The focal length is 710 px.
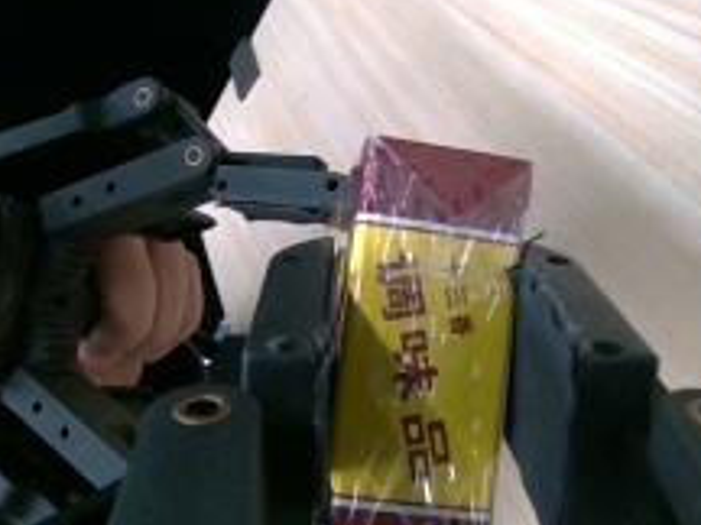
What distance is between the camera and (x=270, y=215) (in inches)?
6.77

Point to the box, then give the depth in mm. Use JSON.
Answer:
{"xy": [446, 179], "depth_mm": 101}

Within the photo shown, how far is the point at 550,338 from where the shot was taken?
8.3cm

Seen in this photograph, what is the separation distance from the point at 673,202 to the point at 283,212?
0.319ft

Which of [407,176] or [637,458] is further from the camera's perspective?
[407,176]

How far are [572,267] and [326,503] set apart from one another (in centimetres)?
4.5

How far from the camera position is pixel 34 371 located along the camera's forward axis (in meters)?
0.176

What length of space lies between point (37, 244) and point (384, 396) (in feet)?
0.408

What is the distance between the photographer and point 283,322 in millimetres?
80

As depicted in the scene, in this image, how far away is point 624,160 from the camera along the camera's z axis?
7.52 inches

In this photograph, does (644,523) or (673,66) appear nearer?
(644,523)

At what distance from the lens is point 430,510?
9.0 cm

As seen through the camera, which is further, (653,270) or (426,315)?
(653,270)

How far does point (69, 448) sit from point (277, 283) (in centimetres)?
10.5

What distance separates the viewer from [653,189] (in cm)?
18.2

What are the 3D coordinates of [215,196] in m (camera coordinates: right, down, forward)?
(-0.033, -0.017, 0.175)

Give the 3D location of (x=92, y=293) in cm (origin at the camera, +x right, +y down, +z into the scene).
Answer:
(-7.8, 0.9, 21.4)

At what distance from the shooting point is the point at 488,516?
0.295 ft
